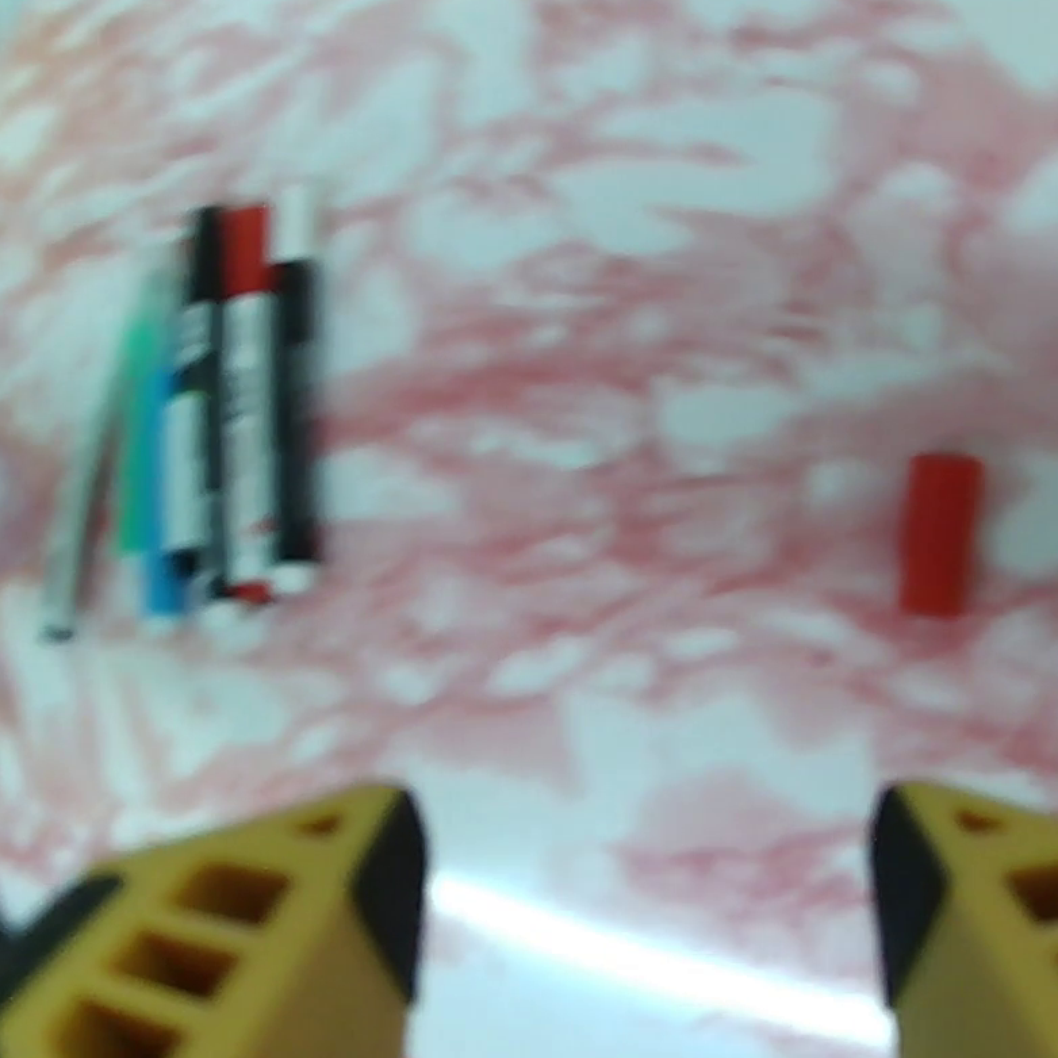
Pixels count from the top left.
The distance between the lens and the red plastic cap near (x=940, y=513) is 201 millimeters.
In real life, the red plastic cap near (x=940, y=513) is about 38 millimeters long.
